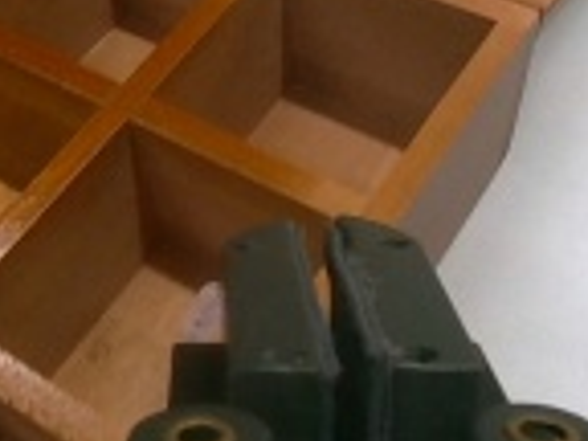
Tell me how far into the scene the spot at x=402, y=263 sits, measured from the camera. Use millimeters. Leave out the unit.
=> 97
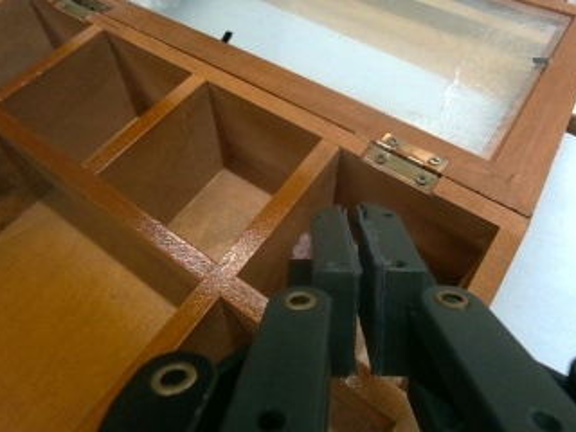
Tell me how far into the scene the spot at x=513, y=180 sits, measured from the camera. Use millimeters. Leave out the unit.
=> 123
